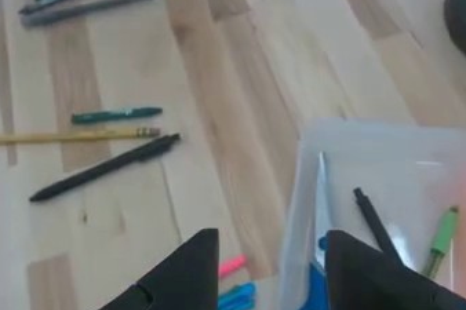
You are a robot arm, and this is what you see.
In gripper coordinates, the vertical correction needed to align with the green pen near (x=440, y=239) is 0.104 m down.
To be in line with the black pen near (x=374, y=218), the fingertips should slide 0.099 m to the right.
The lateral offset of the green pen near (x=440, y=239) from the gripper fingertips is 0.140 m to the right.
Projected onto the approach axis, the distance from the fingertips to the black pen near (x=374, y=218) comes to 0.212 m.
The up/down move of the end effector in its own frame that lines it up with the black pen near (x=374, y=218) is 0.099 m down.
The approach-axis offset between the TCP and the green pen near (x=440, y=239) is 0.188 m.
